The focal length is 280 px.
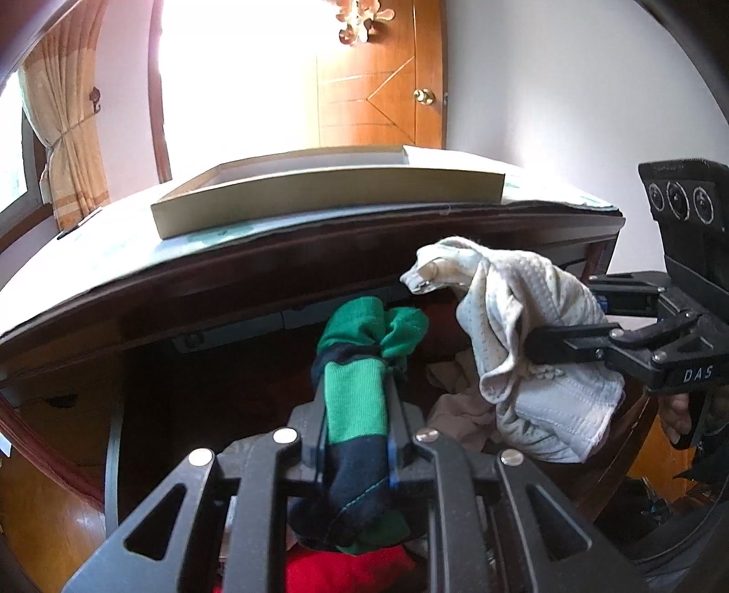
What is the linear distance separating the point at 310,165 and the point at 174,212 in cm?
25.6

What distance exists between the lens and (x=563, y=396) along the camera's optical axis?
4.33 inches

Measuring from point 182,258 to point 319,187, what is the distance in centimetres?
9.8

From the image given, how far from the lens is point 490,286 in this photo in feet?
0.436

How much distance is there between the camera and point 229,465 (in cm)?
6.7

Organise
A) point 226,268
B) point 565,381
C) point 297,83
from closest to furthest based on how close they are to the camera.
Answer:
point 565,381
point 226,268
point 297,83

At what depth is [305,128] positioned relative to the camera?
1.156m

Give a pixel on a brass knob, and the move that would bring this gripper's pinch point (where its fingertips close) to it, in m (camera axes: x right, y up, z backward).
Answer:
[422, 95], offset (0.223, 0.763, -0.579)

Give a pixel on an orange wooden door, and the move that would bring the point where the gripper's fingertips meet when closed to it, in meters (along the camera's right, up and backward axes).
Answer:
[377, 91], offset (0.085, 0.885, -0.697)

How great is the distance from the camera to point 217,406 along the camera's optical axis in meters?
0.268

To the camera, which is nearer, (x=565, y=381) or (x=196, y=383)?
(x=565, y=381)

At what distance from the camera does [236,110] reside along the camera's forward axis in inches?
40.46

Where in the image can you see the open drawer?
[151,410]

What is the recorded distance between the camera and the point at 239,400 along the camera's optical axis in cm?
27.5

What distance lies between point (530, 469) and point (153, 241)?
242 millimetres

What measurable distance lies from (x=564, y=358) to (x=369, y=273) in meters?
0.131

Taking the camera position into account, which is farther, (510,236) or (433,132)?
(433,132)

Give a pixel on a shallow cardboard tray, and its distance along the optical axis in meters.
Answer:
(318, 195), 0.176 meters

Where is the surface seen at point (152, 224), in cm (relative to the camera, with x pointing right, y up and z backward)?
(-19.2, 8.4, -20.4)

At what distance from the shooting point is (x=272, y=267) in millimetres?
155

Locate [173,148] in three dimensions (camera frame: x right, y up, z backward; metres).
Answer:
(-0.835, 0.755, -0.918)
